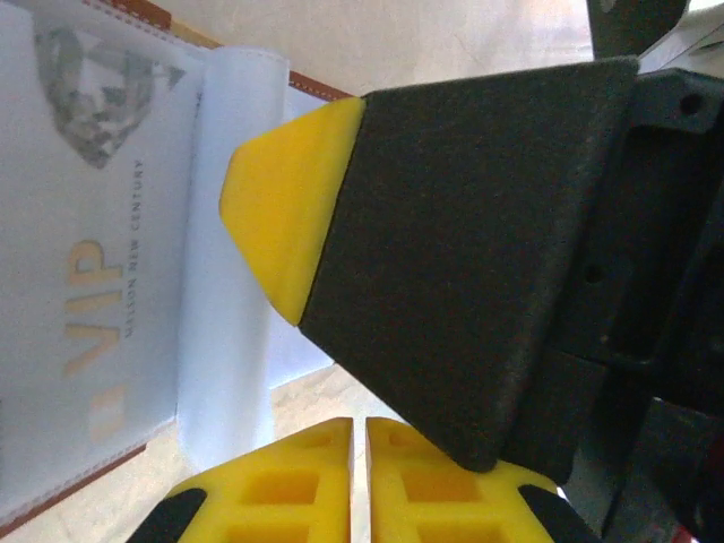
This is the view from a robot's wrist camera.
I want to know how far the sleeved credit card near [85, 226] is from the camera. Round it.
10 centimeters.
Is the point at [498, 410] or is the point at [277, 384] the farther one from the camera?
The point at [277, 384].
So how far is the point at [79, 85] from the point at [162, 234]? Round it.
4 centimeters.
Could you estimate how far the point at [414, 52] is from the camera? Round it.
19 centimeters.
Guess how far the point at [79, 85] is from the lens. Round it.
9 centimeters.
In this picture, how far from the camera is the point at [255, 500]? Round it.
7 centimeters.
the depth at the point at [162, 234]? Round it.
11 centimeters.
